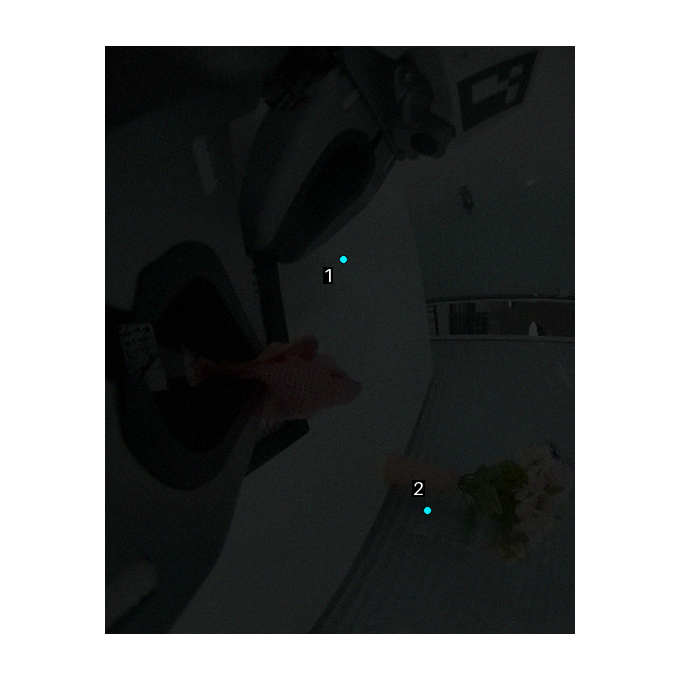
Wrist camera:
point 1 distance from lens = 0.216 m
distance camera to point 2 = 0.251 m
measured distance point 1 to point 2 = 0.437 m
